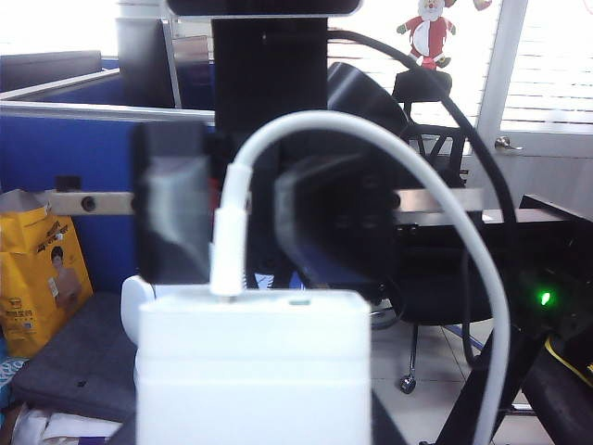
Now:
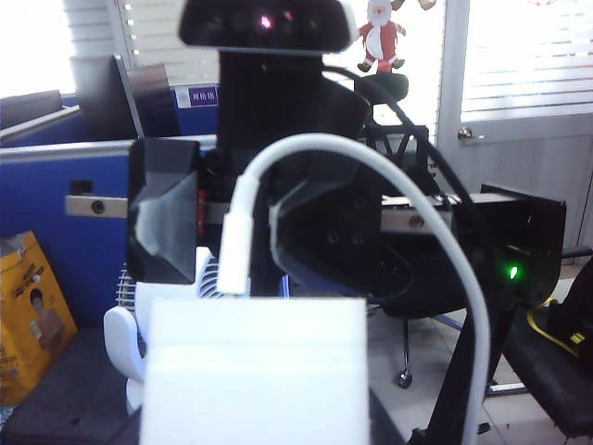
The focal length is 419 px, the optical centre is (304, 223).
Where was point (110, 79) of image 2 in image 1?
[154, 43]
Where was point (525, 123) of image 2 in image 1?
[567, 140]
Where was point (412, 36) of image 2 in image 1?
[462, 35]
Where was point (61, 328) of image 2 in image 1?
[78, 289]
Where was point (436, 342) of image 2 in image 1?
[444, 351]
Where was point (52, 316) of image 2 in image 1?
[70, 276]
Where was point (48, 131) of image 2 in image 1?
[85, 90]
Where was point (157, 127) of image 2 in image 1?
[194, 99]
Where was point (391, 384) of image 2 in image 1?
[394, 387]
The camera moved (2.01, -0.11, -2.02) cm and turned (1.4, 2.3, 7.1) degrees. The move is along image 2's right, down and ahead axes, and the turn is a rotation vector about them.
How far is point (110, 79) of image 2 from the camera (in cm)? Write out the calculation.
Same point in image 1: (154, 43)
Lens distortion: small
Without the rotation = (154, 43) rotated by (-1.4, -2.3, -7.1) degrees = (116, 73)
Parallax in x = 116 - 110 = 6 px, too small to triangulate
Depth: about 83.5 cm
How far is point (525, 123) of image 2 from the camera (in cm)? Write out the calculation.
Same point in image 1: (567, 140)
Lens distortion: small
Without the rotation = (567, 140) rotated by (-1.4, -2.3, -7.1) degrees = (532, 122)
Parallax in x = 532 - 525 = 7 px, too small to triangulate
Depth: about 205.0 cm
